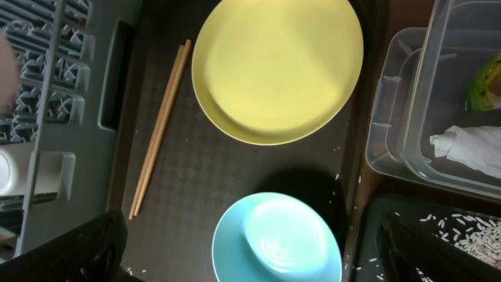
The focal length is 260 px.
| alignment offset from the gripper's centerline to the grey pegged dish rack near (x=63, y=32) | Left: 20.9 cm, then up: 6.4 cm |
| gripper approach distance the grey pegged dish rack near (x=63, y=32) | 23.3 cm |
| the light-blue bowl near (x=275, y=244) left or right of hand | Right |
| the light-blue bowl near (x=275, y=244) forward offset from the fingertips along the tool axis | 12.9 cm |
